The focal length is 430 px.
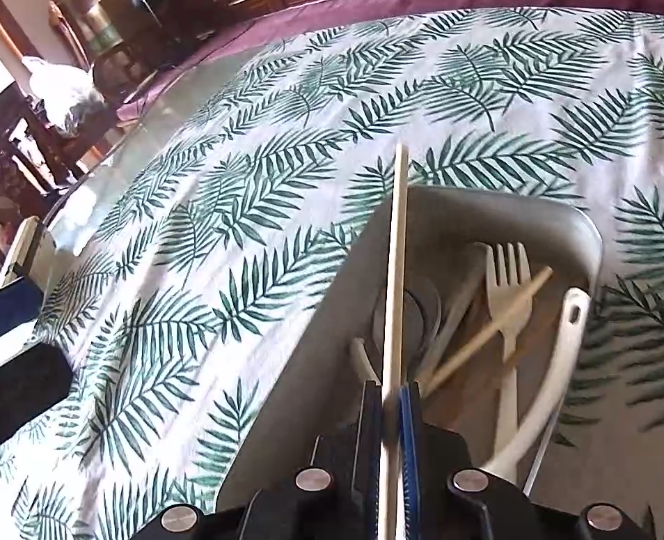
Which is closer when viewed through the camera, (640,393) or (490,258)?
(640,393)

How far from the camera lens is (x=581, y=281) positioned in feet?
0.65

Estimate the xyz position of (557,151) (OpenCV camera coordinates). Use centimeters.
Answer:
(16.2, -8.9, 27.4)

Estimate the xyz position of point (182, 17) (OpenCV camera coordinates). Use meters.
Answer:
(-0.657, -1.047, 1.492)

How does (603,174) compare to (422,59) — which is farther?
(422,59)

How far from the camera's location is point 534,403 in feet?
0.58

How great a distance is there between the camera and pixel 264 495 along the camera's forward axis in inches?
2.92

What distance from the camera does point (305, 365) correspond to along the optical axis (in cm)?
20.5

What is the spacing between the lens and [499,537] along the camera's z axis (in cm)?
5.9

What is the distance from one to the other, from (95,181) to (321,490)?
30.38 inches

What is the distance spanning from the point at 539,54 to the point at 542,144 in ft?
0.52

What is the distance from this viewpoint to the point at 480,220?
21.9cm

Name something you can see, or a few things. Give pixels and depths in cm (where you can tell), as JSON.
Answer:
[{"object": "tray", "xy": [587, 232], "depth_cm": 17.1}, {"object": "chopstick", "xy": [396, 267]}]

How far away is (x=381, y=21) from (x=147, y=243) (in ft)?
1.46

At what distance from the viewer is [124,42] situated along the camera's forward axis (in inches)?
55.86

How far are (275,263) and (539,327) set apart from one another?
19.7 cm

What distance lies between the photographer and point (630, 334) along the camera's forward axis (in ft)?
0.59

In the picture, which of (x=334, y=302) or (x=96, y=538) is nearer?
(x=334, y=302)
